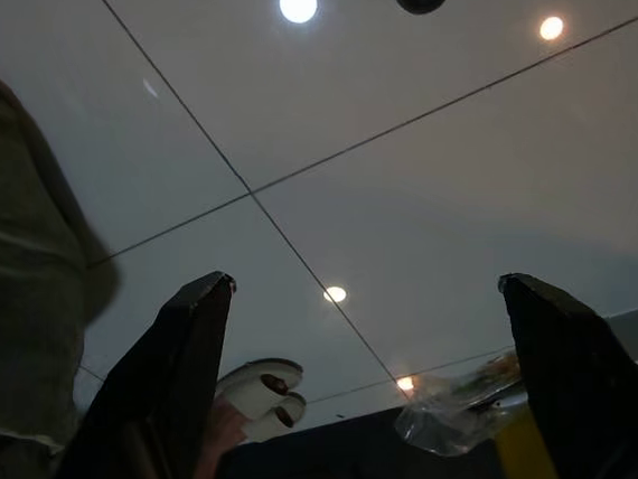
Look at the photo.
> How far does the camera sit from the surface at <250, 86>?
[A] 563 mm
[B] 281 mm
[A]
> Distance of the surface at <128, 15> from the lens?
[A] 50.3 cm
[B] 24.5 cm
[A]
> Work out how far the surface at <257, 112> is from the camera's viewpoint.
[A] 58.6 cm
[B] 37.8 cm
[A]
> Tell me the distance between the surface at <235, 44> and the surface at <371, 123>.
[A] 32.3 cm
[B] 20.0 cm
[B]
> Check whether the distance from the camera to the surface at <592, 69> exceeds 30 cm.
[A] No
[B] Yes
[B]
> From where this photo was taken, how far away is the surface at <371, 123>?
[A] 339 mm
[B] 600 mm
[B]
